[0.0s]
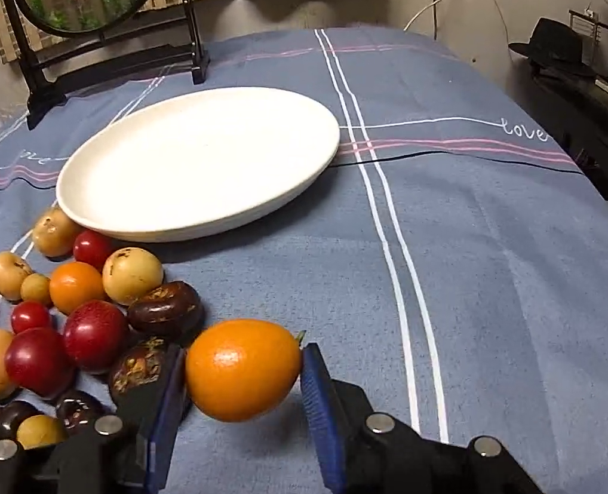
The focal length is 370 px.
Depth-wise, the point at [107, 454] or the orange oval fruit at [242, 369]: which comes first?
The point at [107, 454]
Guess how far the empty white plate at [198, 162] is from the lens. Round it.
33 centimeters
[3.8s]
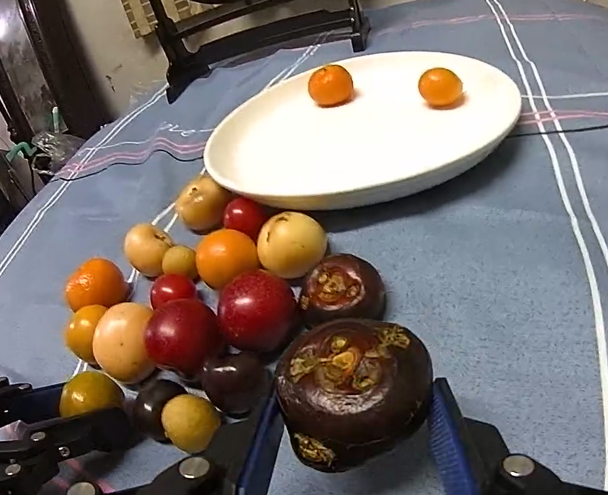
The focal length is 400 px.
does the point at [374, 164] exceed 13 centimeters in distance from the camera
Yes
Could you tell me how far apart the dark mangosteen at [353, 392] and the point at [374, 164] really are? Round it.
21 centimeters
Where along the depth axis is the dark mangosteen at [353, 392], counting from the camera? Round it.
10 centimeters
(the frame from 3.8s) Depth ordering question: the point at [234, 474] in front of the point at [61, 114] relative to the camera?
Yes
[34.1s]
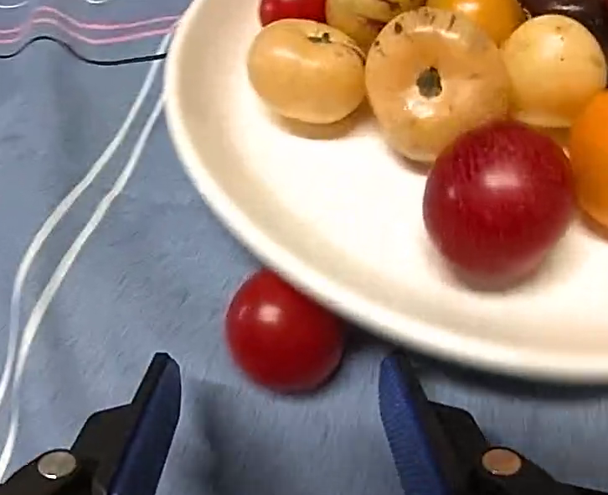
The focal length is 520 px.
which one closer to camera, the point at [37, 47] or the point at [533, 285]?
The point at [533, 285]
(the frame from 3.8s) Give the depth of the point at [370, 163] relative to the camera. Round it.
29 centimeters
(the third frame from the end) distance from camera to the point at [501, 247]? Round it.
23 centimeters
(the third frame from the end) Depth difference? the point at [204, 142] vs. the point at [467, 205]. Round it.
10 centimeters
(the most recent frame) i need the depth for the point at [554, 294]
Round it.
13 centimeters
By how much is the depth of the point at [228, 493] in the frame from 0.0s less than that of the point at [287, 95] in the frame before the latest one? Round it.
27 centimeters
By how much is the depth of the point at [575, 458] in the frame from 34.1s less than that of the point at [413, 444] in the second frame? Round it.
3 centimeters
